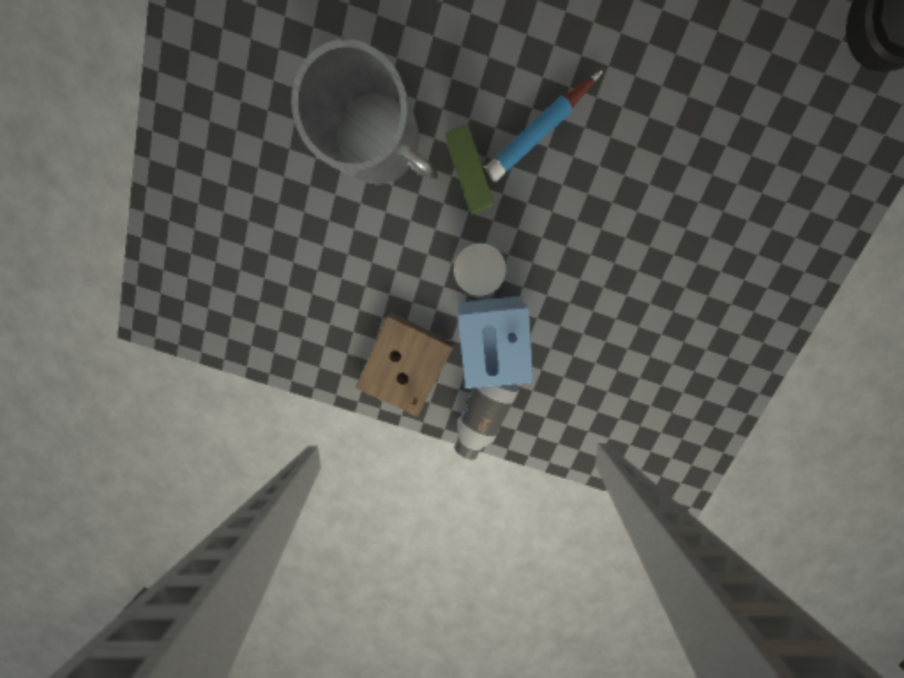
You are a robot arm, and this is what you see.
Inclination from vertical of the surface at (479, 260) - 90 deg
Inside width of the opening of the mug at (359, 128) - 8.0 cm
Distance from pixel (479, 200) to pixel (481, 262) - 6.5 cm
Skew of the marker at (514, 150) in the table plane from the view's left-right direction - 41 deg
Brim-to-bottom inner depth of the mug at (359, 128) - 8.8 cm
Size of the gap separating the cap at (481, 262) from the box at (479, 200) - 2.9 cm
